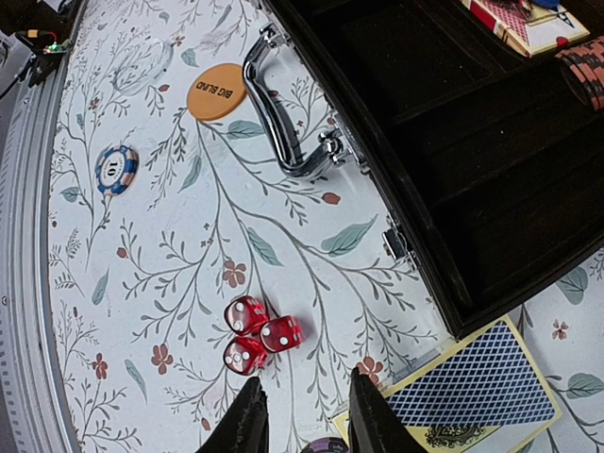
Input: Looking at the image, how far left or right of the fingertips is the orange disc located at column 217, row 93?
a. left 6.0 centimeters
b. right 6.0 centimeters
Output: a. left 6.0 centimeters
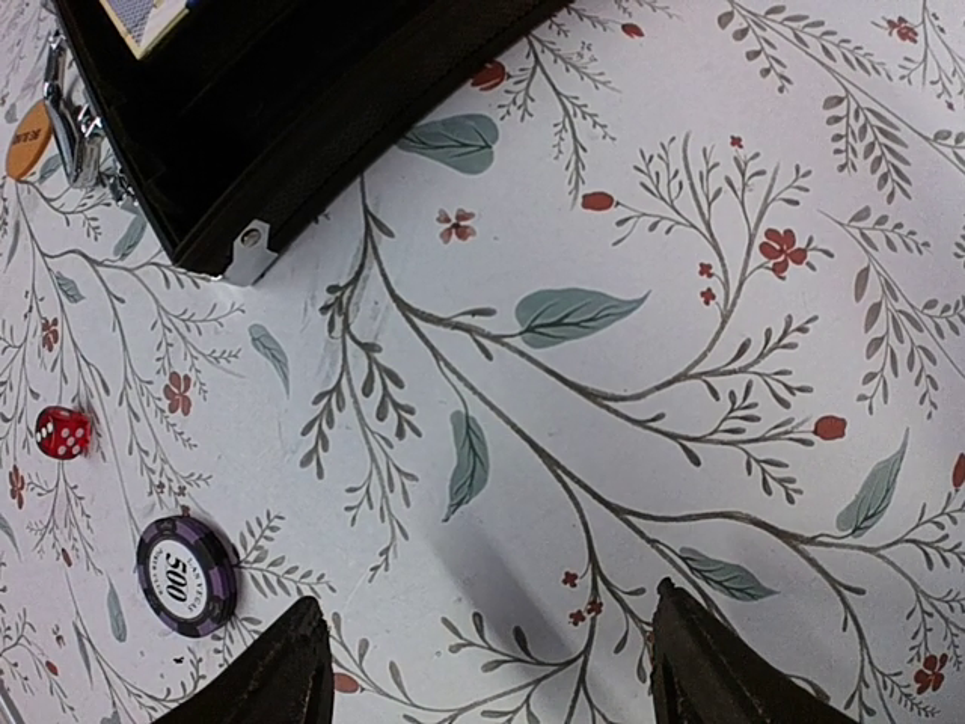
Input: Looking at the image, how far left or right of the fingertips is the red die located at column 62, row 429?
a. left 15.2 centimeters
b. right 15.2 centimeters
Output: a. left 15.2 centimeters
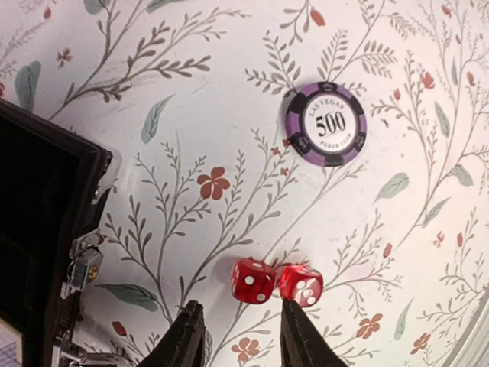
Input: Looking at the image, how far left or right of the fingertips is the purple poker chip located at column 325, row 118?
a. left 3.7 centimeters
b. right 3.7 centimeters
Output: b. right 3.7 centimeters
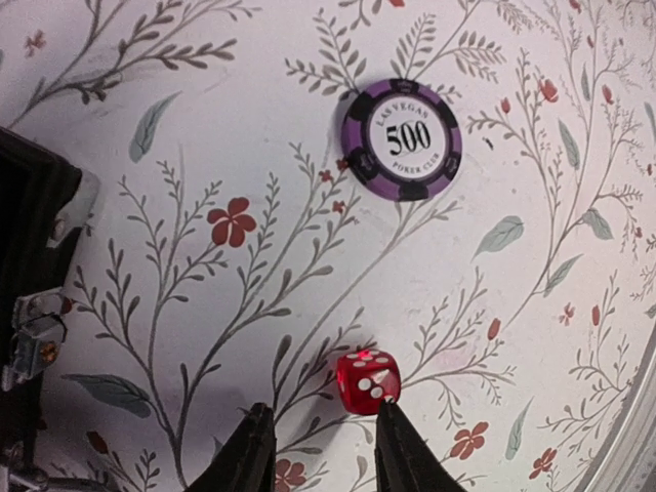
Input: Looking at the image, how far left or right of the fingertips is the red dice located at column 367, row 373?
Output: Right 1.1 centimeters.
